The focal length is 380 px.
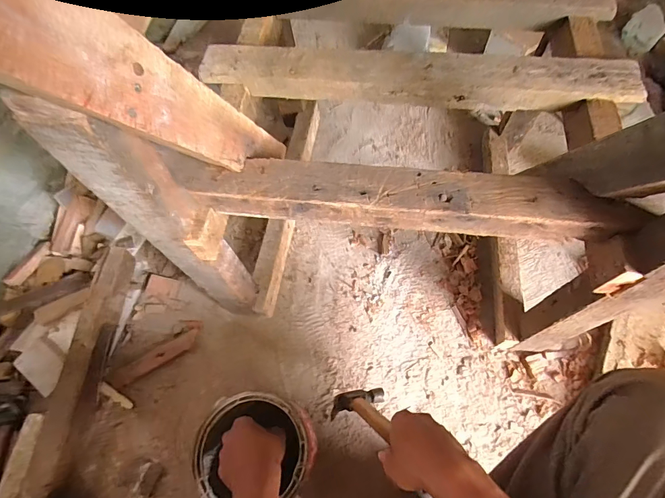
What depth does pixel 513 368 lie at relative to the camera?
677 millimetres

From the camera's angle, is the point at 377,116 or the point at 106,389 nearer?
the point at 106,389

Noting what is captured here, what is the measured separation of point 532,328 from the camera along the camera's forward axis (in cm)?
59.0

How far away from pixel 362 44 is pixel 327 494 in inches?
42.20

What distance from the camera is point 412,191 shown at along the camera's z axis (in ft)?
1.373

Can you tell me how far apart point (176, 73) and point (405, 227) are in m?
0.266

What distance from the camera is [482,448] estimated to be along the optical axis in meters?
0.630

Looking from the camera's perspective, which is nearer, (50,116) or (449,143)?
(50,116)

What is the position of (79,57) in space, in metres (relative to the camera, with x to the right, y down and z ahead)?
(-0.141, -0.108, 0.222)

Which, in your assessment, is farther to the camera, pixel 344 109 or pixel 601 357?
pixel 344 109

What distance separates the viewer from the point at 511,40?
2.828 ft

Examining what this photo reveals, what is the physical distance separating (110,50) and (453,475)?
1.350 feet

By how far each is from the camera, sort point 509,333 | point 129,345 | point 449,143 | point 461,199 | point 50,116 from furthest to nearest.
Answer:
point 449,143 → point 129,345 → point 509,333 → point 461,199 → point 50,116

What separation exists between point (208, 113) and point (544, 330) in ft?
1.758

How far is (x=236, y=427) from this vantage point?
1.677ft

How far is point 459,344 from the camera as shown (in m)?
0.703

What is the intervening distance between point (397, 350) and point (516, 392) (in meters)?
0.216

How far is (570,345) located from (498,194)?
0.436 meters

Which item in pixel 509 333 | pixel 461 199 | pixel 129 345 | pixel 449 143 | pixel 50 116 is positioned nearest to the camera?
pixel 50 116

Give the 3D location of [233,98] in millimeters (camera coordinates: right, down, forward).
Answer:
(-133, -205, 528)

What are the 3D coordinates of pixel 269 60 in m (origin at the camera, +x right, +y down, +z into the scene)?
(-0.085, -0.256, 0.526)

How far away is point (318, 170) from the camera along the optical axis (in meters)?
0.434

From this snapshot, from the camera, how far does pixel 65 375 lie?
0.643 metres
